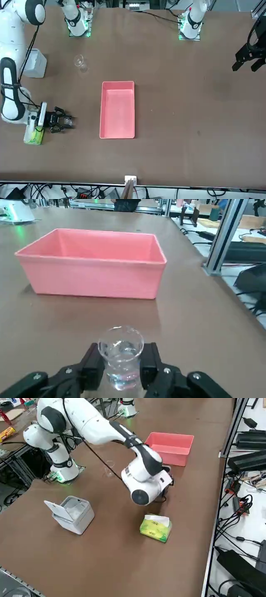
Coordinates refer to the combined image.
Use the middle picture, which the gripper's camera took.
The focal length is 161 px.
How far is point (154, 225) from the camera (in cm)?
115.2
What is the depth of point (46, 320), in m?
0.325
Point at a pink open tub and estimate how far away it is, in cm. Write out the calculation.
Pixel: (92, 277)
Opposite edges: (18, 259), (164, 267)
Span in pixels = sqrt((164 - 18)^2 + (267 - 259)^2) = 146 px
True span: about 30.4 cm
Depth = focal length * true span / span in pixels = 161 * 30.4 / 146 = 33.5 cm
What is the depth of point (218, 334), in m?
0.328
